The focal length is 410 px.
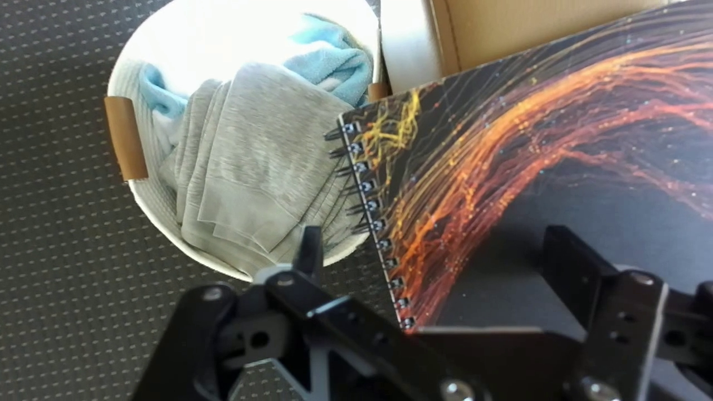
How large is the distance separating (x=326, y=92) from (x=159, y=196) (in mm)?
277

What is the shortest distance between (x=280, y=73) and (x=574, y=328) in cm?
49.5

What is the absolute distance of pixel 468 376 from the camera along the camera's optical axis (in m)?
0.073

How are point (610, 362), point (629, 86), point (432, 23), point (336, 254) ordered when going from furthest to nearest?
point (336, 254), point (432, 23), point (629, 86), point (610, 362)

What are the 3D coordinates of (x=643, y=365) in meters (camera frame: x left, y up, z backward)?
(-0.054, -0.031, -0.077)

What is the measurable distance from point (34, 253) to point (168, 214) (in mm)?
433

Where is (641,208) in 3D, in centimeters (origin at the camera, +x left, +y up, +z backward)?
(-10.6, -0.3, -15.3)

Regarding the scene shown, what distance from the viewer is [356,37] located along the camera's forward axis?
61.0 cm

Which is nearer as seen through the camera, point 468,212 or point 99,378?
point 468,212

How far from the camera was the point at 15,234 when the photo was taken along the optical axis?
2.604ft

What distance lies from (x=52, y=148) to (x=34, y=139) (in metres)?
0.040

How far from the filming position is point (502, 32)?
0.548 ft

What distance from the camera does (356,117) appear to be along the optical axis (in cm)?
16.9

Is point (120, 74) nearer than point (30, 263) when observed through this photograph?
Yes

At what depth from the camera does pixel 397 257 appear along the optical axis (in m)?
0.169

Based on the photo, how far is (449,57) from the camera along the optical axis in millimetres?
174

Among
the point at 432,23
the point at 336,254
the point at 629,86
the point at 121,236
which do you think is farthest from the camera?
the point at 121,236

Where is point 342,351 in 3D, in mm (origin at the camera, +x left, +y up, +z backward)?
(3, -32, -86)

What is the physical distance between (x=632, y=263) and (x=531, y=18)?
4.10 inches

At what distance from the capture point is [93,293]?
2.578ft

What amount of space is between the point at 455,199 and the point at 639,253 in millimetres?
71

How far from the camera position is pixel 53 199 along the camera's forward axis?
0.782 metres
